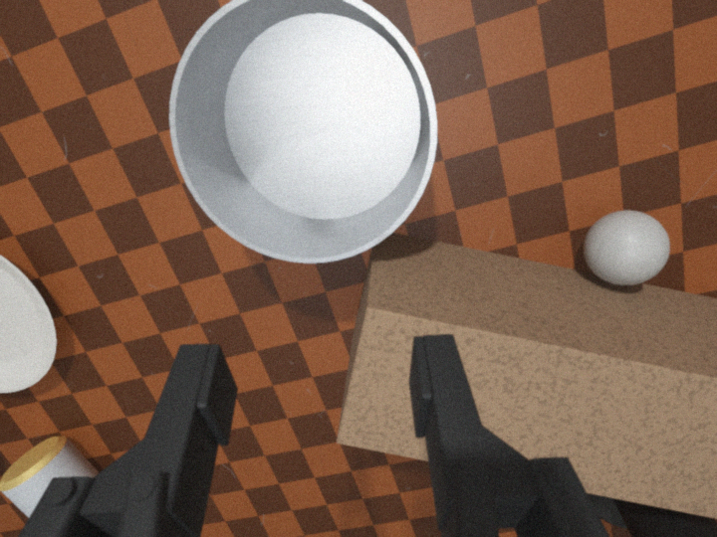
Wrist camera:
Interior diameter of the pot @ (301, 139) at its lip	5 inches
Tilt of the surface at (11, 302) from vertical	90°
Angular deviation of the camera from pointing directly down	23°
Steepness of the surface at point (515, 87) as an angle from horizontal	0°
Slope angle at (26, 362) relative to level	29°
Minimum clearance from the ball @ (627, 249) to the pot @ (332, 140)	4 inches
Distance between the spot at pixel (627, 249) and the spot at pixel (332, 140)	7 inches
